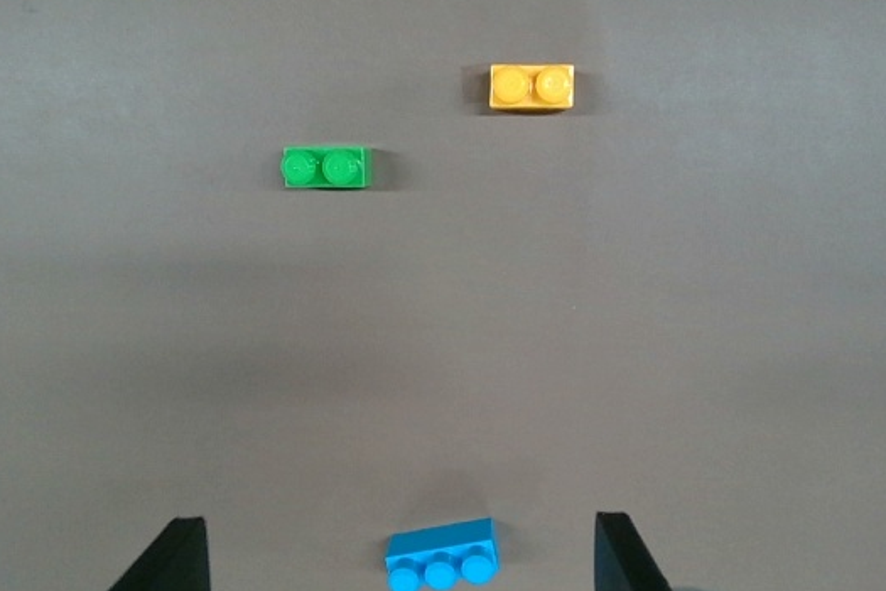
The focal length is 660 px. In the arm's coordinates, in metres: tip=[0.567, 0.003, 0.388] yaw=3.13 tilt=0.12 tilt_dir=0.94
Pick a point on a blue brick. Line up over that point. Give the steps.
Blue brick: pixel (443, 554)
Spot straight below the gripper: (464, 267)
Gap right in the picture ~ -0.020 m
Gap up in the picture ~ -0.239 m
Picture right, in the arm's axes = (cos(yaw), sin(yaw)) = (cos(3.13), sin(3.13)) = (-1.000, 0.012)
Picture up, in the arm's axes = (-sin(yaw), cos(yaw)) = (-0.012, -1.000)
Move = gap right * picture right + gap up * picture up = -0.020 * (-1.000, 0.012) + (-0.239) * (-0.012, -1.000) = (0.023, 0.239) m
New position = tip + move = (0.567, 0.003) + (0.023, 0.239) = (0.590, 0.242) m
Length of the move = sqrt(0.023**2 + 0.239**2) = 0.240 m
Lined up before the move (within 0.02 m)? 0.240 >= 0.02, so no
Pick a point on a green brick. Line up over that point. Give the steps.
Green brick: pixel (311, 166)
Spot straight below the gripper: (464, 267)
Gap right in the picture ~ -0.111 m
Gap up in the picture ~ 0.088 m
Picture right, in the arm's axes = (cos(yaw), sin(yaw)) = (cos(3.13), sin(3.13)) = (-1.000, 0.012)
Picture up, in the arm's axes = (-sin(yaw), cos(yaw)) = (-0.012, -1.000)
Move = gap right * picture right + gap up * picture up = -0.111 * (-1.000, 0.012) + 0.088 * (-0.012, -1.000) = (0.110, -0.089) m
New position = tip + move = (0.567, 0.003) + (0.110, -0.089) = (0.677, -0.086) m
Length of the move = sqrt(0.110**2 + (-0.089)**2) = 0.141 m
Lined up before the move (within 0.02 m)? 0.141 >= 0.02, so no
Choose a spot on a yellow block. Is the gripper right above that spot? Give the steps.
Yellow block: pixel (520, 86)
Spot straight below the gripper: (464, 267)
Gap right in the picture ~ 0.045 m
Gap up in the picture ~ 0.143 m
Picture right, in the arm's axes = (cos(yaw), sin(yaw)) = (cos(3.13), sin(3.13)) = (-1.000, 0.012)
Picture up, in the arm's axes = (-sin(yaw), cos(yaw)) = (-0.012, -1.000)
Move = gap right * picture right + gap up * picture up = 0.045 * (-1.000, 0.012) + 0.143 * (-0.012, -1.000) = (-0.047, -0.142) m
New position = tip + move = (0.567, 0.003) + (-0.047, -0.142) = (0.520, -0.139) m
Length of the move = sqrt((-0.047)**2 + (-0.142)**2) = 0.150 m
Lined up (within 0.02 m)? 0.150 >= 0.02, so no
